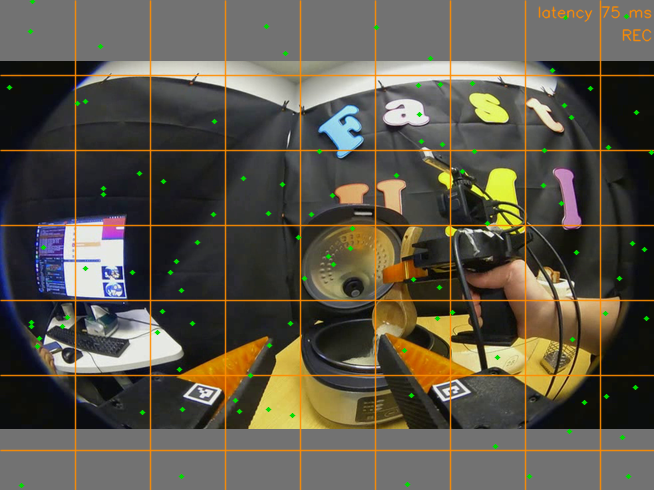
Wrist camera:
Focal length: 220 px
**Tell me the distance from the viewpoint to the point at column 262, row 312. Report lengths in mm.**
~875 millimeters

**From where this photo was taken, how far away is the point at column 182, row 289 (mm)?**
~669 millimeters

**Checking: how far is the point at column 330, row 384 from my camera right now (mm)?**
~187 millimeters

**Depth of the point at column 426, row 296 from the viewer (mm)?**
~706 millimeters

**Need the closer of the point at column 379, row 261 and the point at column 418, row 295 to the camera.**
the point at column 379, row 261

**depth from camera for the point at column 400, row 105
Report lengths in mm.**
~746 millimeters

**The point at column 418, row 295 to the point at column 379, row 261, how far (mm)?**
~458 millimeters

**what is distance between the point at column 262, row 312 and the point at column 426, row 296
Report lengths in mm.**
~693 millimeters

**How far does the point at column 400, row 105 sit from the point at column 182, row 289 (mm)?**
~1298 millimeters

